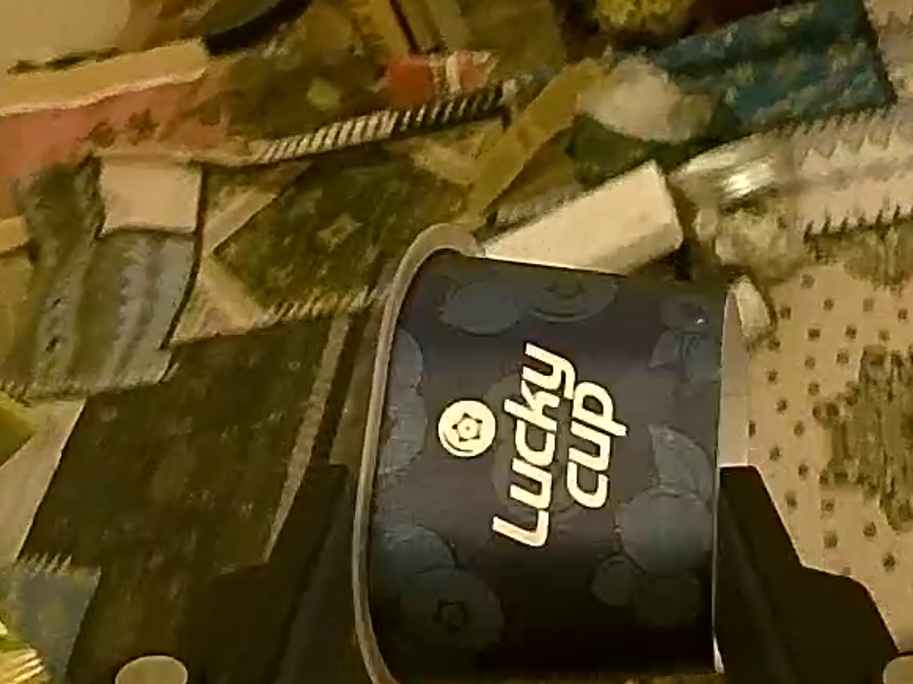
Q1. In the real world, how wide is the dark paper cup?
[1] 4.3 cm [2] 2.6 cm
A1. [1] 4.3 cm

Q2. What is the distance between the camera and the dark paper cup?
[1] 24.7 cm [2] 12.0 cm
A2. [2] 12.0 cm

